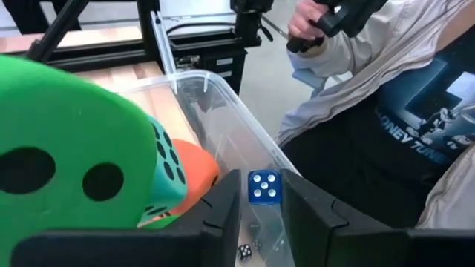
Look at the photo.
If x increases rightward in the image, is the image x of the green die at [59, 141] minus the image x of the small blue die at [264, 187] positive or negative?
negative
Sorting the image centre and the green die at [59, 141] by x descending, which comes first, the object or the centre?
the centre
